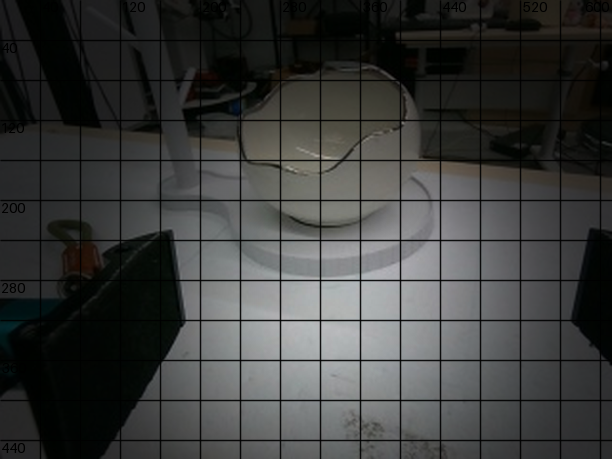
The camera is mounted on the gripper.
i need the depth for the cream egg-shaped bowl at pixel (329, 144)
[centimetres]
35.7 cm
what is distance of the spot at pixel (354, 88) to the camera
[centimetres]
32.1 cm
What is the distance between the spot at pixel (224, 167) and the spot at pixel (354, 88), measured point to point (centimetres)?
19.7 cm
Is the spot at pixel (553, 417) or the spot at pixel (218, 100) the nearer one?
The spot at pixel (553, 417)
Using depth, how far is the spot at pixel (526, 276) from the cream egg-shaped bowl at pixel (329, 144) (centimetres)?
18.7 cm
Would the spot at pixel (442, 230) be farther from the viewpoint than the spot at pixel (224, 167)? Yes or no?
No
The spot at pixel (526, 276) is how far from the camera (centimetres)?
26.7 cm
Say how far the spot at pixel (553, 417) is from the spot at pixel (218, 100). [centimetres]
290.4 cm
